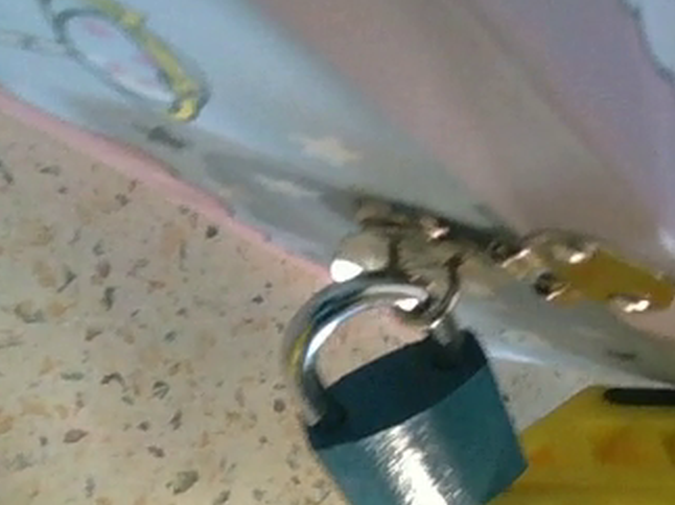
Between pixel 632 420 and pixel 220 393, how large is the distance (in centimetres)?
7.0

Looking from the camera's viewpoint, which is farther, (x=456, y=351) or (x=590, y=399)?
(x=590, y=399)

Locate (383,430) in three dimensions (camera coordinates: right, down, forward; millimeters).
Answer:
(5, 20, 92)

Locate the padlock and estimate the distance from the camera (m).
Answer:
(404, 430), 0.093 m

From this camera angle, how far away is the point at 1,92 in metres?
0.101

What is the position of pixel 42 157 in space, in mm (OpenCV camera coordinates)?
(-37, -12, 105)

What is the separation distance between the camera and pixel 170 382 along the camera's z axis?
121 millimetres

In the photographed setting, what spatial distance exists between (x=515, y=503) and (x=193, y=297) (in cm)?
5.7

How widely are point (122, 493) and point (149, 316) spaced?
0.025 metres

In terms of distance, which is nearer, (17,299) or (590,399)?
(17,299)

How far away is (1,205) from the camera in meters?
0.102

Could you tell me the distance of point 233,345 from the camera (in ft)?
0.425

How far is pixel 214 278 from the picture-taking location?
12.6 centimetres

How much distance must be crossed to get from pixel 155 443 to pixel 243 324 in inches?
0.89

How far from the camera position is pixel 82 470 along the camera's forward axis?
11.2 centimetres

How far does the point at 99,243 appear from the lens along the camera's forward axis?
0.366ft

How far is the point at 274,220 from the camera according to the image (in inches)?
4.63
